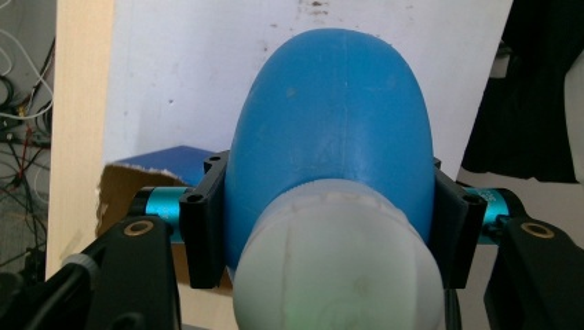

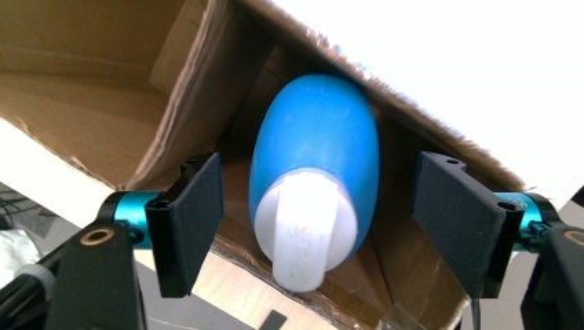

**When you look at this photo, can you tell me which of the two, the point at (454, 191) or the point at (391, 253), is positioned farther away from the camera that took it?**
the point at (391, 253)

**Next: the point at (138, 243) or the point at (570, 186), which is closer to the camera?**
the point at (138, 243)

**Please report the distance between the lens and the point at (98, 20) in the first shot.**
40.4 cm

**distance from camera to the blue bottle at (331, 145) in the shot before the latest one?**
7.8 cm

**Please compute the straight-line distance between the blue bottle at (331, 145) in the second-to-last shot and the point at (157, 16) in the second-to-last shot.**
41.4 cm

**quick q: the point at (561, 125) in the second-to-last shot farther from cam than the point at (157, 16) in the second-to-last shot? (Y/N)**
Y

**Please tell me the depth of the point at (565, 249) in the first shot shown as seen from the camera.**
6.4 cm

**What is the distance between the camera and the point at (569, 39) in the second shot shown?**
23.9 cm

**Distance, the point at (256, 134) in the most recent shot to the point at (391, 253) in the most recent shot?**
15.9 cm

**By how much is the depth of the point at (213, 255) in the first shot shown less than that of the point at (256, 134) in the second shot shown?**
20.2 cm

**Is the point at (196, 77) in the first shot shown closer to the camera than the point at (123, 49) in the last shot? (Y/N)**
N

